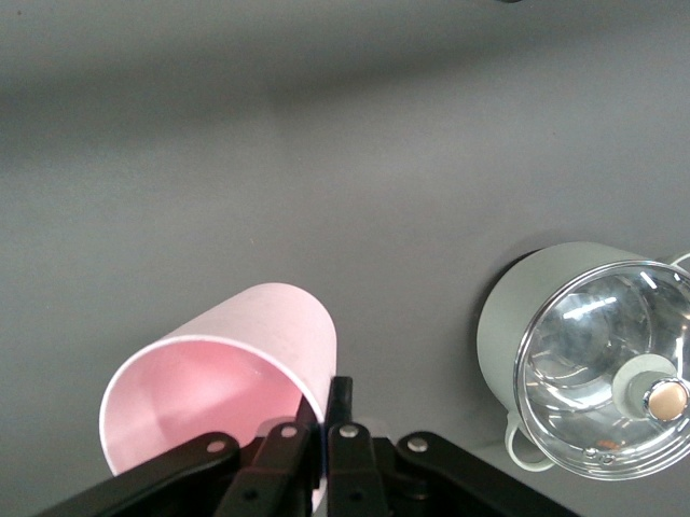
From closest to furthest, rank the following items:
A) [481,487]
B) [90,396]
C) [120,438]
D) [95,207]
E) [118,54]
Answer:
[481,487]
[120,438]
[118,54]
[95,207]
[90,396]

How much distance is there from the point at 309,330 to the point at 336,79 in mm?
382

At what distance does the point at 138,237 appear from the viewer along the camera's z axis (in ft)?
1.706

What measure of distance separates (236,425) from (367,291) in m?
0.342

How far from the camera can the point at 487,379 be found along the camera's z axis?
557 millimetres

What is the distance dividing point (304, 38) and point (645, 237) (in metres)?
0.521

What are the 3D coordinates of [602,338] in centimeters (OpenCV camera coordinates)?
(30.6, 9.5, 49.8)

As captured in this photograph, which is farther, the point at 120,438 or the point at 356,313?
the point at 356,313

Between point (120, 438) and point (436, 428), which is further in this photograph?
point (436, 428)

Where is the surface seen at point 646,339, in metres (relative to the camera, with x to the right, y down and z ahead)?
(0.345, 0.092, 0.478)

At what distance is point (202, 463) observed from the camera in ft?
0.417

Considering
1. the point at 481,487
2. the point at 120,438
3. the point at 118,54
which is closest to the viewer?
the point at 481,487

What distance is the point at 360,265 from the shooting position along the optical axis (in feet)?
1.807

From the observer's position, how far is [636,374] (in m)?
0.441

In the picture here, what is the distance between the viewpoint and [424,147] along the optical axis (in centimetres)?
52.1

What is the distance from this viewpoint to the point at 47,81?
1.546 feet

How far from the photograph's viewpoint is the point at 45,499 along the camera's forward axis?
59.2 centimetres

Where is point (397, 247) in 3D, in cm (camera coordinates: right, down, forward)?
(6.5, -1.7, 54.8)

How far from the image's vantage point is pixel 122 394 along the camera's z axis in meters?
0.187

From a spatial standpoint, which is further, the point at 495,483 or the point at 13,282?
the point at 13,282

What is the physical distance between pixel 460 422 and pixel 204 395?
49.3 cm

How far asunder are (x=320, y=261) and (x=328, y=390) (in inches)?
14.54

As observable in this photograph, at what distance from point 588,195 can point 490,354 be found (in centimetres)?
25.1
